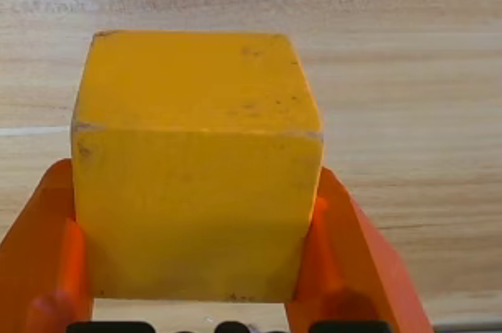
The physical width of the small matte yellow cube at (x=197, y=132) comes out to 4.2 centimeters.
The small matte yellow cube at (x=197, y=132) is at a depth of 10.8 centimeters.
